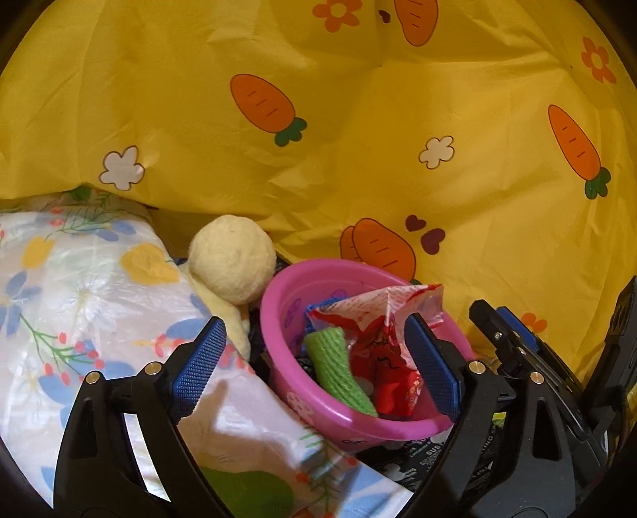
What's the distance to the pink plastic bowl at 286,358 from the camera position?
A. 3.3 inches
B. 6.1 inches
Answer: B
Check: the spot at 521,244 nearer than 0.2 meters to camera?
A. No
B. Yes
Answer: A
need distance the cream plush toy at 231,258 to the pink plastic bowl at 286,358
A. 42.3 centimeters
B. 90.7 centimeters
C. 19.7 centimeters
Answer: C
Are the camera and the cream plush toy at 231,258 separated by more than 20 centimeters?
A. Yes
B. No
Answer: A
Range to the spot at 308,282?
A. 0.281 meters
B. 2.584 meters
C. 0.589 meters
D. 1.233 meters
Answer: A
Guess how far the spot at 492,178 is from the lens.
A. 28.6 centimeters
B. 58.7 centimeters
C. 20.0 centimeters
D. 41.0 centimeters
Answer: A
